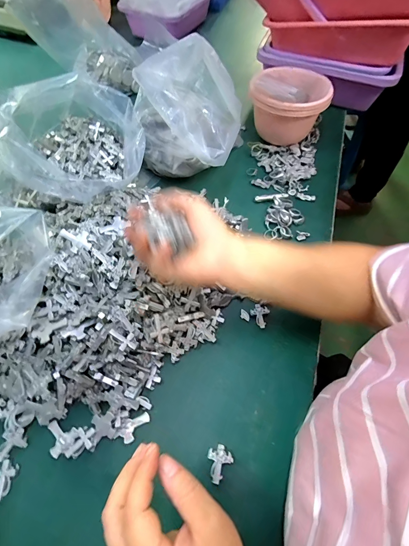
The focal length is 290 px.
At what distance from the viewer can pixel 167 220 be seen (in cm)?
30.2

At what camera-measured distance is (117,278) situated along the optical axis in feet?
1.185

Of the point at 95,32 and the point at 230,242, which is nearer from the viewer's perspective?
the point at 230,242

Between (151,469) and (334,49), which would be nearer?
(151,469)

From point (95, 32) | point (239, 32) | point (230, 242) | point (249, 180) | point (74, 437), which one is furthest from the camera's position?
point (239, 32)

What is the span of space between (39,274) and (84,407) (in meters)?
0.171

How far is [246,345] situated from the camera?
1.273 ft

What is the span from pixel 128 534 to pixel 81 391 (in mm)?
183

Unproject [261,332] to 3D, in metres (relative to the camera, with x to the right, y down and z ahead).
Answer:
(0.078, 0.081, 0.395)

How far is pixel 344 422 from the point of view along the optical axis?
0.242 m

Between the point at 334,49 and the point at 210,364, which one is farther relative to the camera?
the point at 334,49

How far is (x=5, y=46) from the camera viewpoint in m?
0.736

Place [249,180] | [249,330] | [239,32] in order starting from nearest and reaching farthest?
[249,330], [249,180], [239,32]

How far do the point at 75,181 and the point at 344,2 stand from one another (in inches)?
21.86

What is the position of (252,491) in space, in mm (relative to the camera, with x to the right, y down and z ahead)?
(50, 227, 307)

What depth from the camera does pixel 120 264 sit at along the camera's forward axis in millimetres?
374

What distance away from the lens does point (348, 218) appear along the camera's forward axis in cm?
136.7

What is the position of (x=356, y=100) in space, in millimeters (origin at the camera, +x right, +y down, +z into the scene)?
(333, -379, 622)

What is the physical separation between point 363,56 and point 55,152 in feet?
1.971

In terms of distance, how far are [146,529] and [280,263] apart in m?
0.231

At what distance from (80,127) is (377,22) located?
532mm

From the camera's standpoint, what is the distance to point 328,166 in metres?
0.570

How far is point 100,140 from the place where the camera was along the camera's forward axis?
486 millimetres
